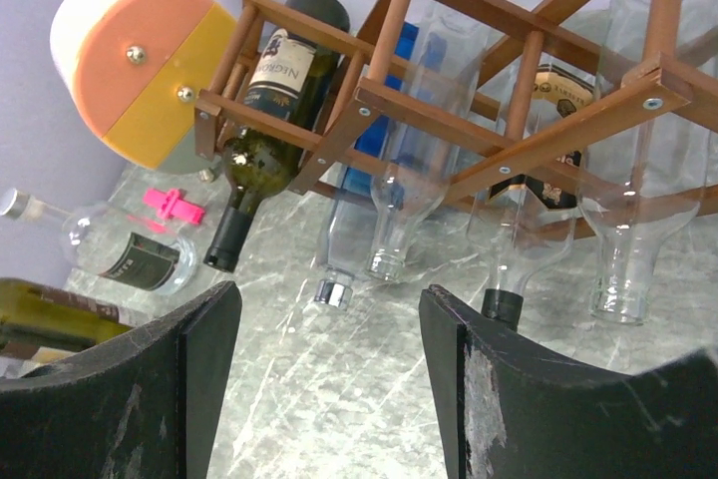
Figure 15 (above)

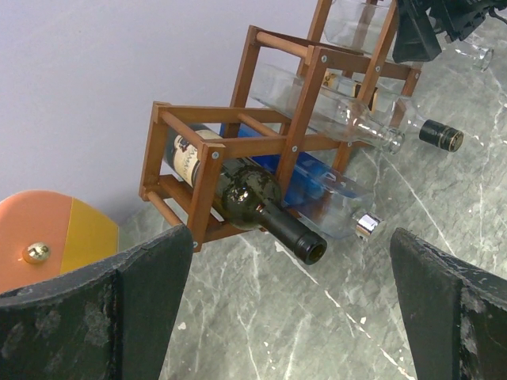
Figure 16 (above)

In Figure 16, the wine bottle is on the right.
